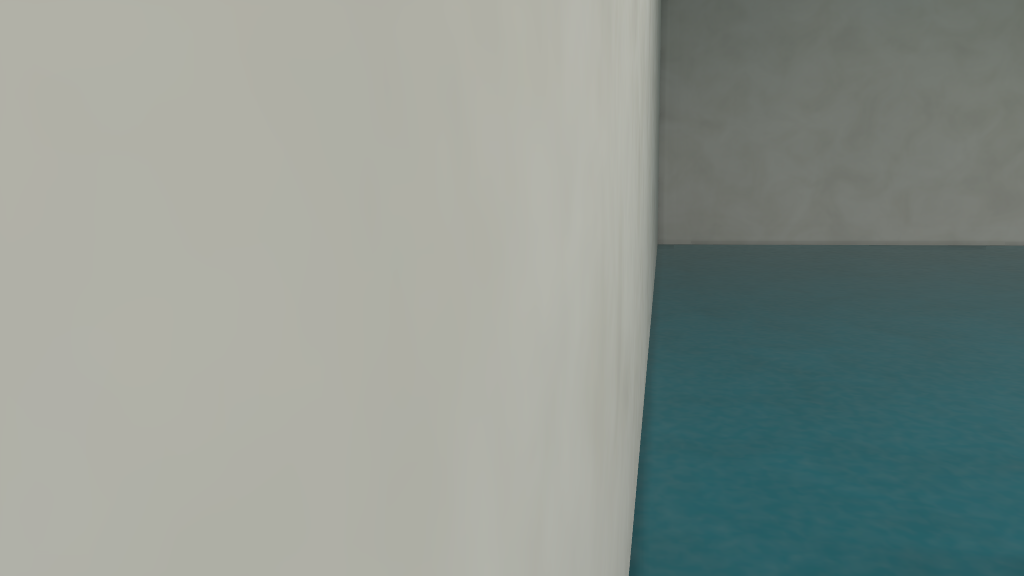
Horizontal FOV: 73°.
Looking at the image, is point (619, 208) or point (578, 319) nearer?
point (578, 319)

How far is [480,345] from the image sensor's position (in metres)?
0.240

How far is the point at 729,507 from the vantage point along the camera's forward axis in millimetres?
1734

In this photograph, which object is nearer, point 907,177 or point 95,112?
point 95,112

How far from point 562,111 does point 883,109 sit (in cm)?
643.3

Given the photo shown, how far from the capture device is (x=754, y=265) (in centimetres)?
521.3

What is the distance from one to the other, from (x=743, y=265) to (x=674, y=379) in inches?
110.75

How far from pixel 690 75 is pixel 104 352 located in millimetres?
6554

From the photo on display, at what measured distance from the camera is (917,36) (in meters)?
5.698

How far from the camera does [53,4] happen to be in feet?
0.233

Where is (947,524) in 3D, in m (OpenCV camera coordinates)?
(1.033, 0.561, 1.631)

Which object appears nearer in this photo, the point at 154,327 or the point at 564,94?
the point at 154,327

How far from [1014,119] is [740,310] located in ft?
12.290

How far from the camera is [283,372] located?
11.5cm

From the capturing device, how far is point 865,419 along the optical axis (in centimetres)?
226.2

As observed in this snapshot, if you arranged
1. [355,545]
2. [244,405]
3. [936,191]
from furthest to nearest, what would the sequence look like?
1. [936,191]
2. [355,545]
3. [244,405]

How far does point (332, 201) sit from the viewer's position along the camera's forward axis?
0.131m

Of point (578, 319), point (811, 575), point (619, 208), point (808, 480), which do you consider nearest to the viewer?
point (578, 319)

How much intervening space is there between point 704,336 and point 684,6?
3887 mm

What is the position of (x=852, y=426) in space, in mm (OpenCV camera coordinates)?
(1093, 445, 2209)

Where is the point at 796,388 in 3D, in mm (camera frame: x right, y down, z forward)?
(1061, 375, 2565)

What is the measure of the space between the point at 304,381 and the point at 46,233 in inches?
2.25

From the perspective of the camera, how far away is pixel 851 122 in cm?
592.9
